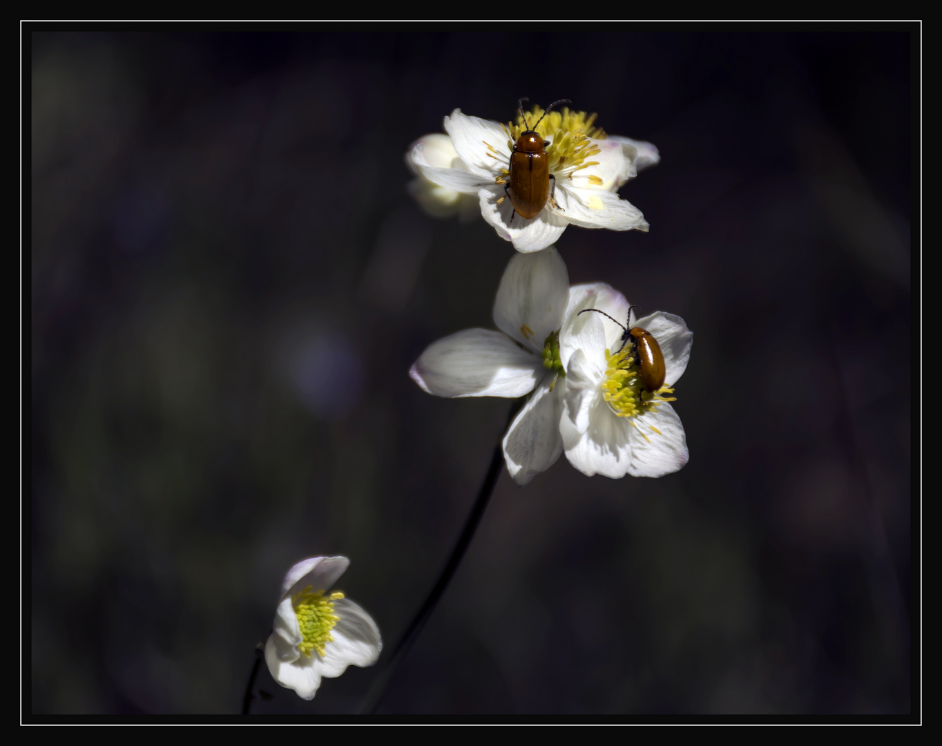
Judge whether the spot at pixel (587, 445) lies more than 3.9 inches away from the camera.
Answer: no
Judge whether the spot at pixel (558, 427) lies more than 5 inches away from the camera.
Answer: no
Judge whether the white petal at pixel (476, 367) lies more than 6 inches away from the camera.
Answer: no
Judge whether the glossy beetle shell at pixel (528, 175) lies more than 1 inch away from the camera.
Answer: yes
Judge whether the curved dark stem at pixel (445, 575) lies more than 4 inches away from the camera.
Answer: no
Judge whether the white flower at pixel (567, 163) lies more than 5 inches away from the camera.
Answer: no
